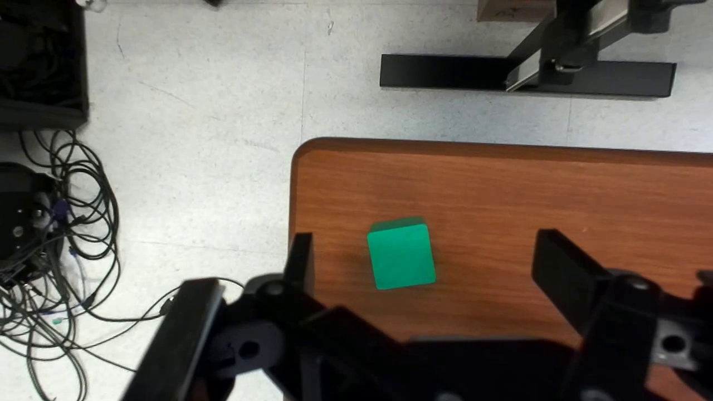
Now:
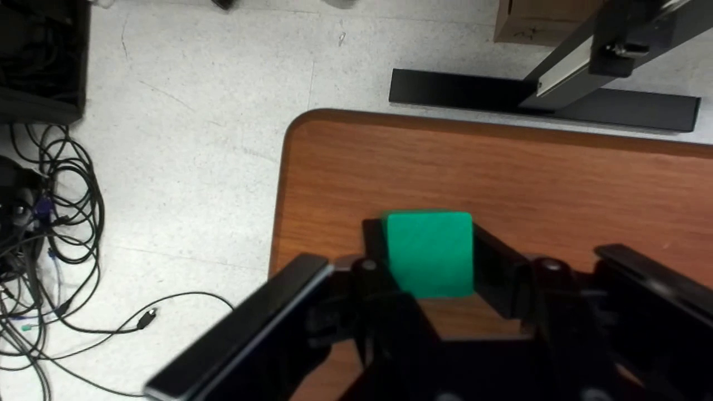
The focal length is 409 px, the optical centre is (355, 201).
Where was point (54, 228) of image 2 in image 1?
[73, 228]
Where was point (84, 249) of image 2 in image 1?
[103, 245]
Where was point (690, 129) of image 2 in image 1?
[667, 94]
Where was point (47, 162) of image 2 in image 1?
[58, 166]
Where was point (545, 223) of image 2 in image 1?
[495, 219]
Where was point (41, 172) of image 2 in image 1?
[54, 176]
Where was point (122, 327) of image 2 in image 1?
[146, 315]
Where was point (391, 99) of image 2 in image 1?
[382, 84]
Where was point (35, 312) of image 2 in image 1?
[64, 306]
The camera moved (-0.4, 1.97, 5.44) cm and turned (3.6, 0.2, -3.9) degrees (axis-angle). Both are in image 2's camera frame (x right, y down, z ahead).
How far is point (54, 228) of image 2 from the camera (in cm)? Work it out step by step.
Match in image 1: (73, 228)
Lens distortion: small
Without the rotation = (73, 228) rotated by (-3.6, -0.2, 3.9) degrees = (67, 235)
Shift in x = 67 - 54 = 13 px
Pixels from centre = 67 - 355 = -288 px
Depth = (focal length × move right - pixels from centre × move ahead) / shift = (409 × (-0.4) - (-288) × 5.44) / 13 = (-163.6 - (-1566.72)) / 13 = 1403.12 / 13 = 107.9 cm
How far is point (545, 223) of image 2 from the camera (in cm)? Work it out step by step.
Match in image 1: (495, 219)
Lens distortion: small
Without the rotation = (495, 219) rotated by (-3.6, -0.2, 3.9) degrees = (492, 254)
Shift in x = 492 - 545 = -53 px
Pixels from centre = 492 - 355 = 137 px
Depth = (focal length × move right - pixels from centre × move ahead) / shift = (409 × (-0.4) - 137 × 5.44) / (-53) = (-163.6 - 745.28) / (-53) = -908.88 / (-53) = 17.1 cm
